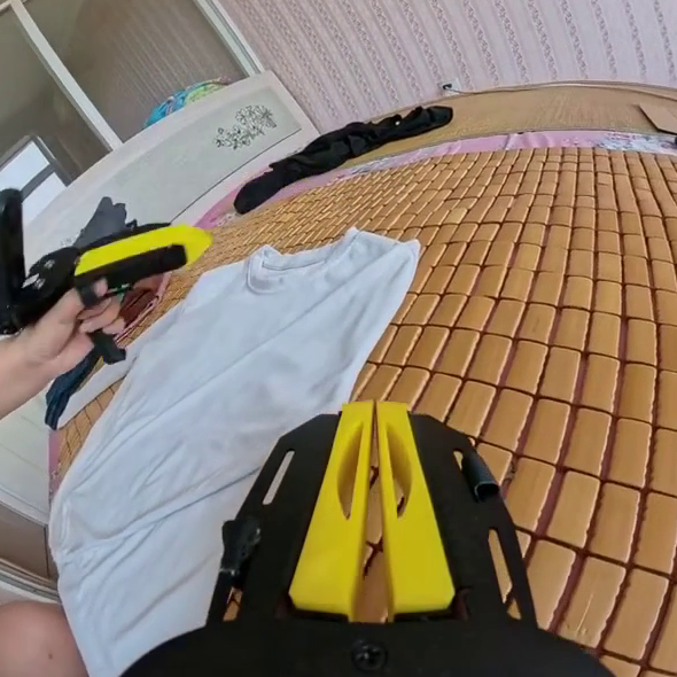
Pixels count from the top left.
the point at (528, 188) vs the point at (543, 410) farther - The point at (528, 188).
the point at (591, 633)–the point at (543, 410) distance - 0.111 m.
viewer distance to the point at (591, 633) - 0.060 m.
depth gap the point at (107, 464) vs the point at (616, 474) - 0.232 m.
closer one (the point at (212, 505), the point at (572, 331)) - The point at (572, 331).
